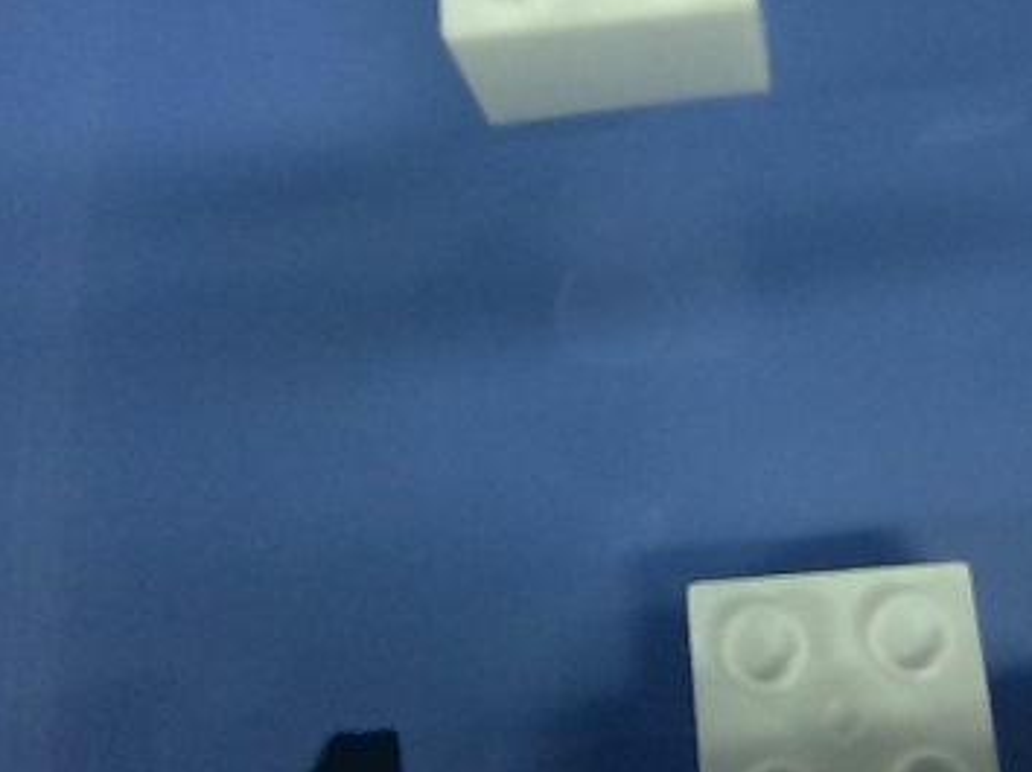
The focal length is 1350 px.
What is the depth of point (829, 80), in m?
0.193
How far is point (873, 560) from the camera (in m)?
0.169
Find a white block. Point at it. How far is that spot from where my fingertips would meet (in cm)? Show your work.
Where the fingertips would meet: pixel (806, 754), depth ≈ 16.0 cm
White block: pixel (841, 680), depth ≈ 14.4 cm
Ahead = object depth - fingertip depth = 14.4 - 16.0 = -1.6 cm
Right of the fingertips ≈ 0.2 cm
Down from the fingertips ≈ -1.4 cm
Total distance = √(ahead² + right² + down²) = √((-1.6)² + 0.2² + (-1.4)²) = 2.1 cm
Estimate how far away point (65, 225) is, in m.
0.187
